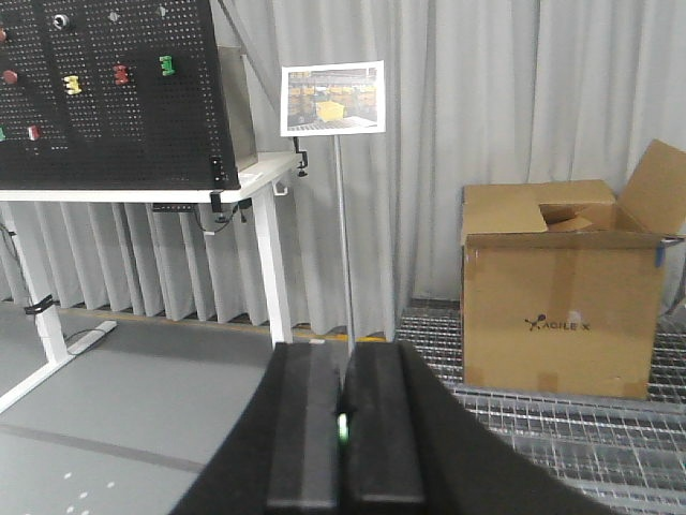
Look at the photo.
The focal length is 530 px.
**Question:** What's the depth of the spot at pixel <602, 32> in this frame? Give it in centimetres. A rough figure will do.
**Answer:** 172 cm

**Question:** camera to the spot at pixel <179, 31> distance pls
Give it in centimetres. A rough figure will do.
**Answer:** 132 cm

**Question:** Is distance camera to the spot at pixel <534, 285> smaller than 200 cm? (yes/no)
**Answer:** yes

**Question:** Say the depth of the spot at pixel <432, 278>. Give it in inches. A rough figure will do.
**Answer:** 87 in

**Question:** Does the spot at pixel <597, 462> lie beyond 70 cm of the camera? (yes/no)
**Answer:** yes

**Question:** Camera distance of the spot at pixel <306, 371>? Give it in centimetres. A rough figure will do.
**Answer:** 10 cm

